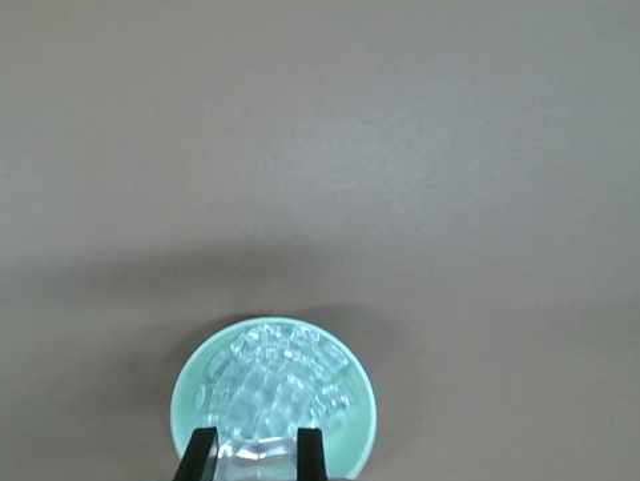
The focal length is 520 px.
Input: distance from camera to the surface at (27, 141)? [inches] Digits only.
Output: 14.1
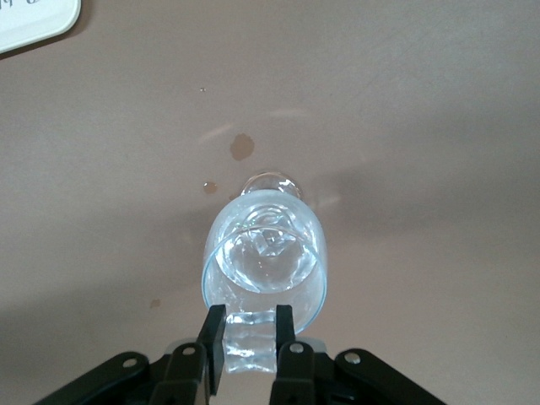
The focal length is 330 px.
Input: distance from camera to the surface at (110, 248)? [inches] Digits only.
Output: 14.4
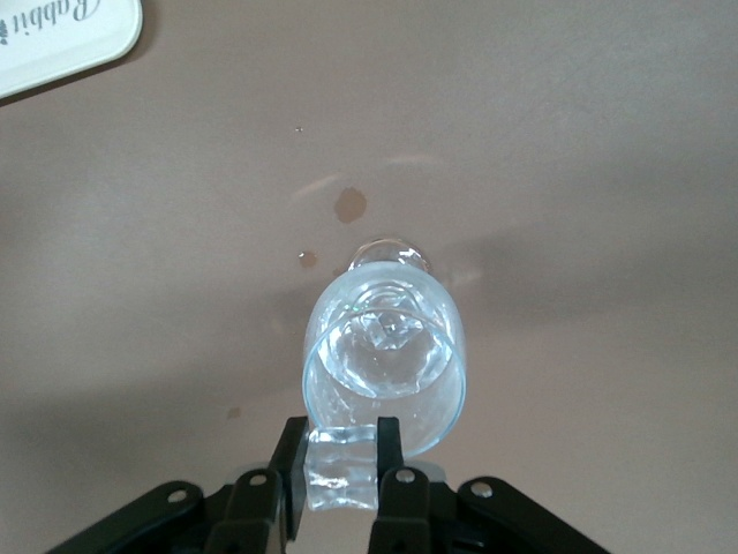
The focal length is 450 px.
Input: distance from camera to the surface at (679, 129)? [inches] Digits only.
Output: 12.9
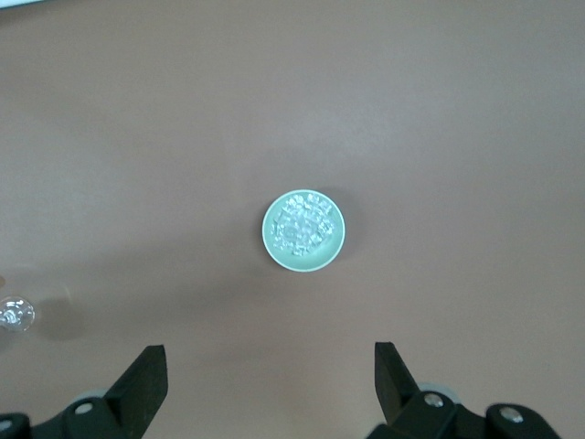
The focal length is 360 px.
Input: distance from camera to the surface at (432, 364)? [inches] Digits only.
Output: 25.9
